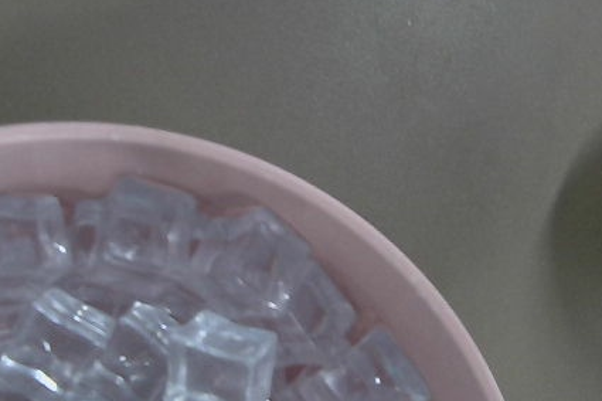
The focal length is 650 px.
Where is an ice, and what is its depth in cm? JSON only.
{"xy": [221, 359], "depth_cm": 16.9}
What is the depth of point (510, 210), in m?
0.25
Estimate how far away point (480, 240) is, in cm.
25.0
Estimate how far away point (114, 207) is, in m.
0.16
